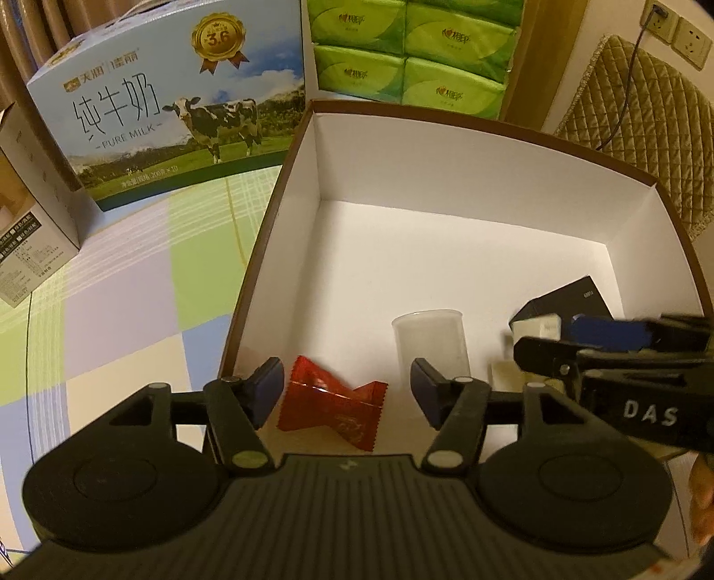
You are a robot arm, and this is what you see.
Prompt: What's the range from the camera to the box located at (469, 232)? Round it.
Response: 31 cm or so.

Prompt: Is the tablecloth located at (134, 286) nearer to the camera than the tissue packs located at (415, 49), or the other way round?
Response: Should be the tablecloth.

Prompt: How far do you reckon the tissue packs located at (415, 49) is from the red candy wrapper located at (333, 404)? Round it.
Response: Looks like 40 cm.

